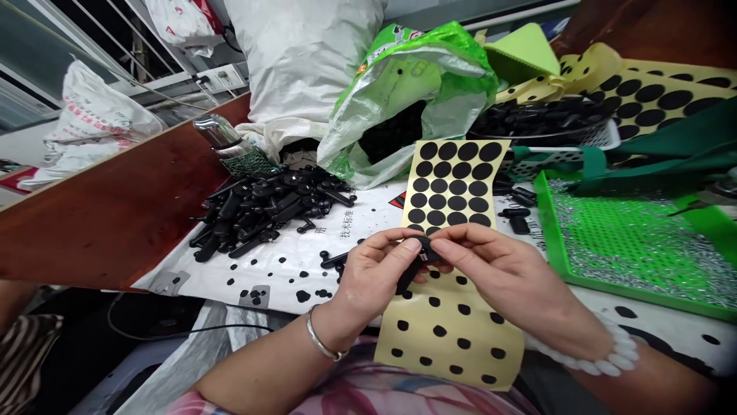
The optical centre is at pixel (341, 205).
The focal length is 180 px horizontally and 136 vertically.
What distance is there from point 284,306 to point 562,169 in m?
0.524

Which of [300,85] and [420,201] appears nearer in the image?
[420,201]

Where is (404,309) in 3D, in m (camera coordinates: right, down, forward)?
(0.078, 0.171, 0.223)

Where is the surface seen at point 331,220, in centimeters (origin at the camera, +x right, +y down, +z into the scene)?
(-2.4, 4.0, 37.3)

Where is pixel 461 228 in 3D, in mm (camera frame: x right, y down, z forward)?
(110, 27, 165)

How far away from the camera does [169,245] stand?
36.9 cm

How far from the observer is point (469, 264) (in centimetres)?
14.0

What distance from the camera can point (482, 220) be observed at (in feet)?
0.967

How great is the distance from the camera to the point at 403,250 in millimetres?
159

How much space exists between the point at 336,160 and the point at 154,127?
91.8 cm

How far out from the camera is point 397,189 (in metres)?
0.398

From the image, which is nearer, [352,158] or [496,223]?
[496,223]

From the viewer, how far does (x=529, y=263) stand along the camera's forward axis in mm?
126

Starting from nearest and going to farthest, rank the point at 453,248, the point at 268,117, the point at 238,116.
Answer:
the point at 453,248, the point at 268,117, the point at 238,116

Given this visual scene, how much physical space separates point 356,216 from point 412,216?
4.24 inches

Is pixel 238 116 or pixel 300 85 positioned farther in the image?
pixel 238 116

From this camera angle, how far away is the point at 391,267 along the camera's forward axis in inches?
5.93

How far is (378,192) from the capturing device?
0.402m

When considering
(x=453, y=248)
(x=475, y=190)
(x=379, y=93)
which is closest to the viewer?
(x=453, y=248)

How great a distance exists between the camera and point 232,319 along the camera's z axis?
33.6cm

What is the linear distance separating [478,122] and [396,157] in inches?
8.02

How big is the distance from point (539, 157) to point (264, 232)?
52.9cm

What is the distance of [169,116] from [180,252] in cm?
106.4
